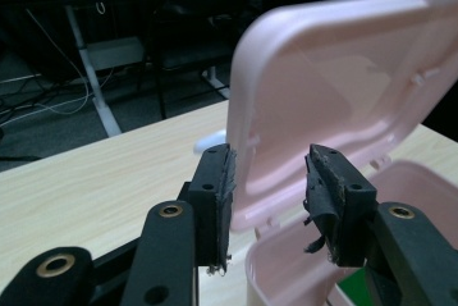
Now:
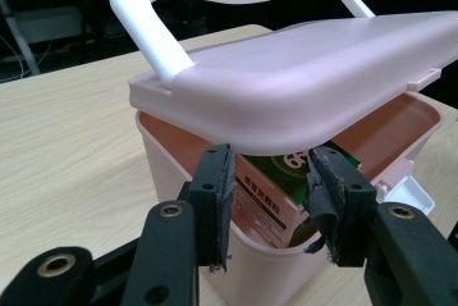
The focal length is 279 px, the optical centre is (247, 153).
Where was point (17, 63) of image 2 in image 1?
[82, 85]
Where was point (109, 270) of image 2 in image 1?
on the gripper
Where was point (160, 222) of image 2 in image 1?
on the gripper
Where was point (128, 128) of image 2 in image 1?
hidden
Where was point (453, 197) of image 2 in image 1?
out of view
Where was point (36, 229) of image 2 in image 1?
out of view
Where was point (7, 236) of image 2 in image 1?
out of view
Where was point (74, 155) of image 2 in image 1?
hidden
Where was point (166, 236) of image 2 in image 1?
on the gripper
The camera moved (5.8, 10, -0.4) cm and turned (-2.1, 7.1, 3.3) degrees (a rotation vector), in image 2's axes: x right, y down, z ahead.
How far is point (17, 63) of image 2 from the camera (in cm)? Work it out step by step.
In image 1: (82, 85)
Lens distortion: small
Without the rotation = (82, 85) rotated by (2.1, -7.1, -3.3) degrees = (25, 79)
Shift in y = 79 - 63 = 16 px
Pixels from centre = 79 - 153 = -74 px
Depth = (focal length * move down - pixels from centre * move ahead) / shift = (279 * 10 - (-74) * (-0.4)) / 16 = (2790 - 29.6) / 16 = 2760.4 / 16 = 172.5 cm
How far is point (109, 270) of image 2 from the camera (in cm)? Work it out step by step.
In image 1: it moves with the camera, so can't triangulate
Depth by eye: about 6.4 cm
